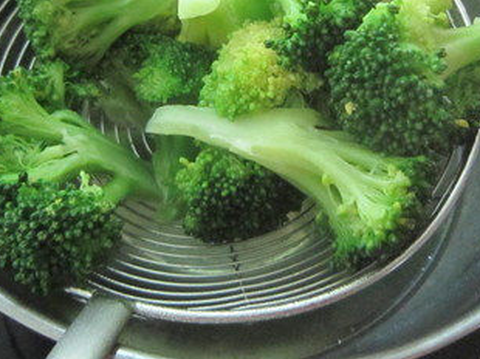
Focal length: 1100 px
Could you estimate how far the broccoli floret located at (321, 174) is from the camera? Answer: 43.4 cm
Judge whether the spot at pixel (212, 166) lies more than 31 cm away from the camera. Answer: yes
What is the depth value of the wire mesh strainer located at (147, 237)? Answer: 47.7 cm
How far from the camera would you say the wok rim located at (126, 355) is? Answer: 38.3 cm
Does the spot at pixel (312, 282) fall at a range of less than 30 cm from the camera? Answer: no
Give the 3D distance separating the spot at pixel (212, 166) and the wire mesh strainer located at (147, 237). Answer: 6.1 cm
